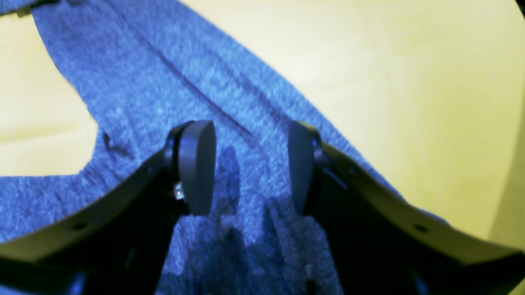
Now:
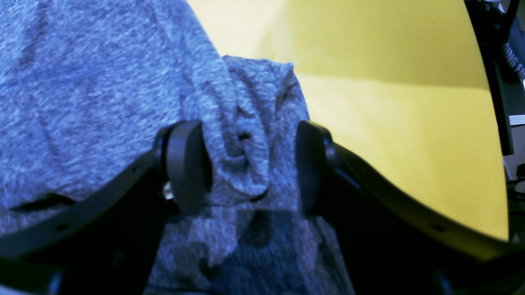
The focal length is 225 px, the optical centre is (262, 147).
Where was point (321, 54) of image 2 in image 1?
out of view
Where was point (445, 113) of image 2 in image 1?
out of view
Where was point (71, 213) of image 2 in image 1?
on the gripper
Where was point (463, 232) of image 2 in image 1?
on the gripper
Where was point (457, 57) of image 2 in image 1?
out of view
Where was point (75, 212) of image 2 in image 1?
on the gripper
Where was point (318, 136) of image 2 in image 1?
on the gripper
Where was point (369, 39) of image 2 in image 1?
out of view
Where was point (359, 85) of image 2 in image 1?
out of view
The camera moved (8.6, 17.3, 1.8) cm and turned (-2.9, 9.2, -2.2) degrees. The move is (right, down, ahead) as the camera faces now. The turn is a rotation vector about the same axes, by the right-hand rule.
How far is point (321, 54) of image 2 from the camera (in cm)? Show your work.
Match in image 1: out of view, so can't triangulate
Estimated depth ≈ 14.4 cm
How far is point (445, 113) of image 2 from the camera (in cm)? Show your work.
Match in image 1: out of view, so can't triangulate
Estimated depth ≈ 15.4 cm
